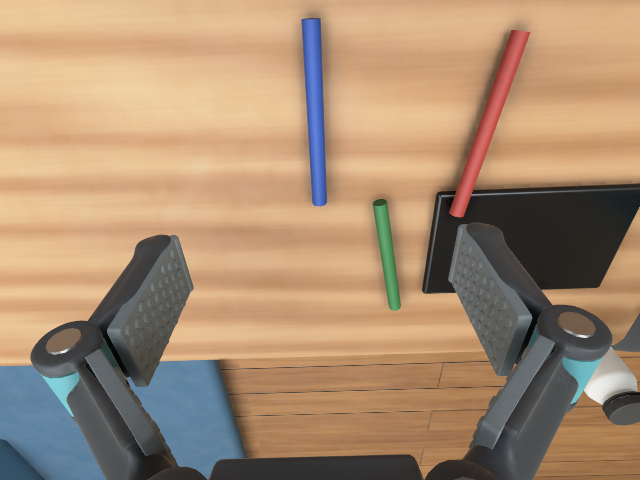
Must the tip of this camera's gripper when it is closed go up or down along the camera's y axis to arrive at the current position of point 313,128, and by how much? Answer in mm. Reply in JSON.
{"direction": "up", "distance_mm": 85}

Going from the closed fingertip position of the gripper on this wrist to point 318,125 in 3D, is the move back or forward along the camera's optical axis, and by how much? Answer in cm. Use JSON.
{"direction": "forward", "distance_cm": 12.8}

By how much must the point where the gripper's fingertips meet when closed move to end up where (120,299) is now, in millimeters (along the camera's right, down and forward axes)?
(-54, 10, -34)

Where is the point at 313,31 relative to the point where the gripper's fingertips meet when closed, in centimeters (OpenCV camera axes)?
(-0.4, -13.5, 9.5)

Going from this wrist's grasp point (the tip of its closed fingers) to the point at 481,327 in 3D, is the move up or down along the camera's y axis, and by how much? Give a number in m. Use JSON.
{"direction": "down", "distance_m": 0.021}

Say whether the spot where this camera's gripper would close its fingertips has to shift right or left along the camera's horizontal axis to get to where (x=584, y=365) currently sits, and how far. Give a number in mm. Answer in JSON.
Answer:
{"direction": "right", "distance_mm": 61}

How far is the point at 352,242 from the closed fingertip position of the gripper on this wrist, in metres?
0.201

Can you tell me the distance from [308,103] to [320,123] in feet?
0.052

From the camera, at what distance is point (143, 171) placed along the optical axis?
29.6 centimetres

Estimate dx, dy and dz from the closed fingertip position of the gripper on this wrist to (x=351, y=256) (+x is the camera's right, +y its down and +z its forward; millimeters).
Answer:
(29, 9, 208)

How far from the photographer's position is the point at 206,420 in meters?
1.199

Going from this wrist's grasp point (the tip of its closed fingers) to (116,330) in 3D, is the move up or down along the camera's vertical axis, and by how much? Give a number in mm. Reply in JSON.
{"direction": "down", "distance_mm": 17}

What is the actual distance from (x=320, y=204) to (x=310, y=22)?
0.416 ft

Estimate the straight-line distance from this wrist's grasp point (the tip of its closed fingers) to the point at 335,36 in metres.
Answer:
0.175

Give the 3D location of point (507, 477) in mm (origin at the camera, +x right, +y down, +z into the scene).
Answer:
(35, 44, 69)

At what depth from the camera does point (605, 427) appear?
1365mm

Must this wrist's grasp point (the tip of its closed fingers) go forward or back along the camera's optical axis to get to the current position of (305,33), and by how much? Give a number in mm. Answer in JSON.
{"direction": "forward", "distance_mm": 97}

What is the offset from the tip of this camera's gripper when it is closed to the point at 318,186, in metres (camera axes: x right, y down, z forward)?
(-0.001, -0.047, 0.154)

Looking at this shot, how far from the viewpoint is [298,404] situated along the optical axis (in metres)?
1.273
